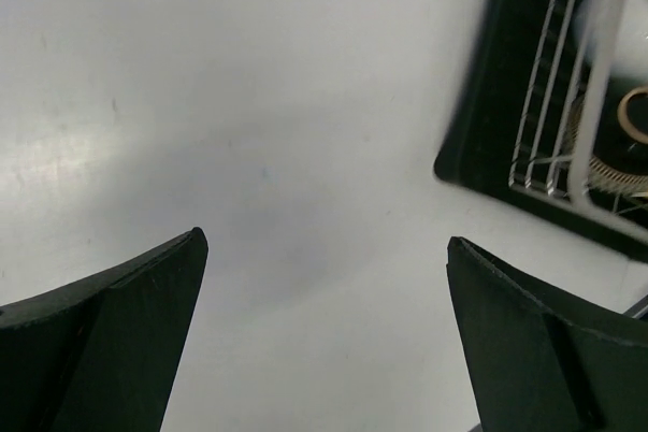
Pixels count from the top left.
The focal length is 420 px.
- The black tray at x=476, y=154 on the left side of the tool? Return JSON.
- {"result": false}
- Estimate the left/right move needed to align the gripper with the dish rack at x=507, y=150. (in inches) Roughly is fine. Return JSON. Use signs: + is right.
- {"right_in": 7}
- How far must the end effector move forward until its tips are level with the dish rack at x=507, y=150 in inches? Roughly is fine. Return JSON.
- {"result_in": 9}
- In gripper-forward terms, how far away is the black tray from the tips in inches? Roughly is fine. Return JSON.
- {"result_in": 8}
